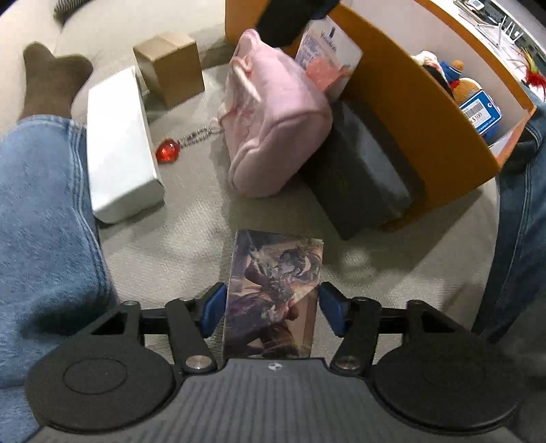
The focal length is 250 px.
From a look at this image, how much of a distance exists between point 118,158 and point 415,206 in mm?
212

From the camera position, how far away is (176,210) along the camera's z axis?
18.1 centimetres

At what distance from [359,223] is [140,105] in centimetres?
20.0

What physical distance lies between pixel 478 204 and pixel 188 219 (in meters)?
0.295

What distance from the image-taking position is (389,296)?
0.584 feet

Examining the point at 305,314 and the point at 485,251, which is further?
the point at 485,251

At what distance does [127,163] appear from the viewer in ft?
0.518

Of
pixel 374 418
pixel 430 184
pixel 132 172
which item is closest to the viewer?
pixel 374 418

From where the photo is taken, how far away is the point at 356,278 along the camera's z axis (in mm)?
181

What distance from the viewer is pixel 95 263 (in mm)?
114

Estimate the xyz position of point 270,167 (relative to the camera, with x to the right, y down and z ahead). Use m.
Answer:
(-0.003, -0.032, 0.139)

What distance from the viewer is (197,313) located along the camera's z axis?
0.092 m

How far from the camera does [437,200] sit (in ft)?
0.424

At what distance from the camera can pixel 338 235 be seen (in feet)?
0.612

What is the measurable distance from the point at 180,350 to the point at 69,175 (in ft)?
0.524

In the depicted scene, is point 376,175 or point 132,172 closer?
point 376,175

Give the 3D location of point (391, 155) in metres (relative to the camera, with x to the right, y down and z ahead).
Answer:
(0.066, -0.040, 0.130)

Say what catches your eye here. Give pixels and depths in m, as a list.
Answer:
- brown carton (171, 65): 0.168 m
- white box (119, 147): 0.162 m
- red charm (166, 152): 0.188 m
- illustrated card (273, 293): 0.127 m
- pink pouch (273, 126): 0.115 m
- orange box (410, 112): 0.114 m
